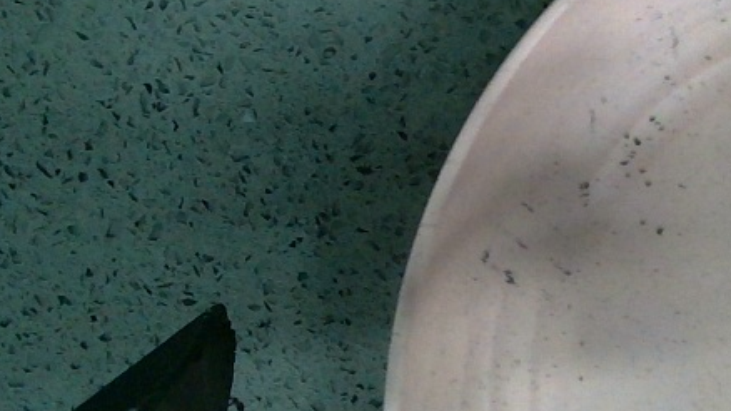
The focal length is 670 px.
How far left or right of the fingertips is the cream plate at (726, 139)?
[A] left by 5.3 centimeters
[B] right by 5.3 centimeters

B

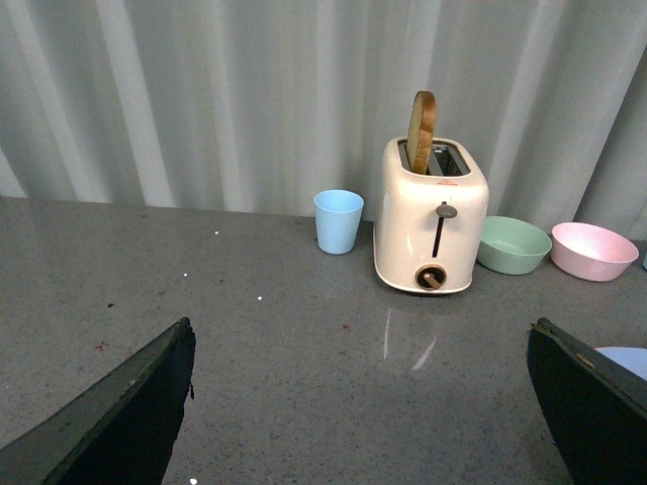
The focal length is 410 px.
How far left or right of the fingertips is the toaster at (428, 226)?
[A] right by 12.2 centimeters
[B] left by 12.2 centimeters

A

